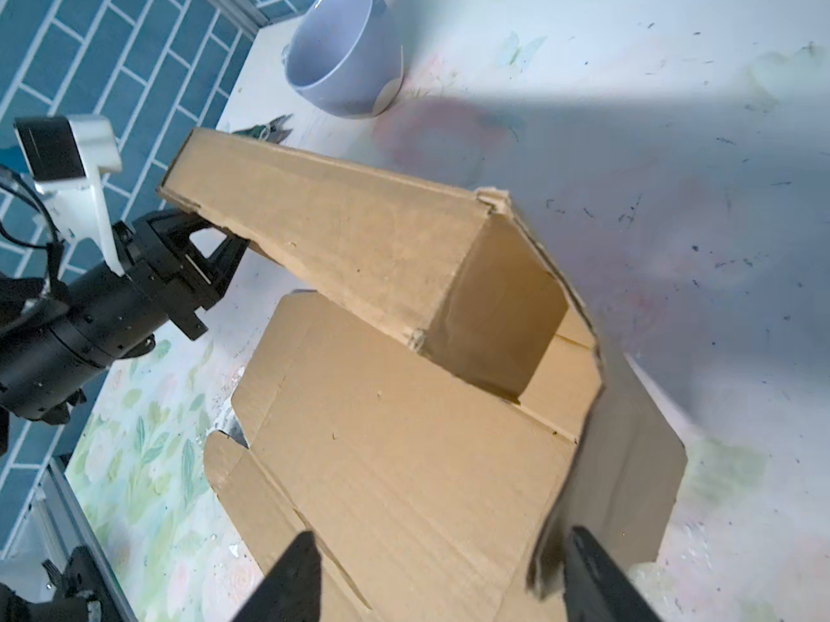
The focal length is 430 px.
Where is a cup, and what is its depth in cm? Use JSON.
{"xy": [362, 84], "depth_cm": 40.5}
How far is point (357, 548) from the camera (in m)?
0.312
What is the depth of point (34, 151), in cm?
25.1
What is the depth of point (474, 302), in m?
0.139
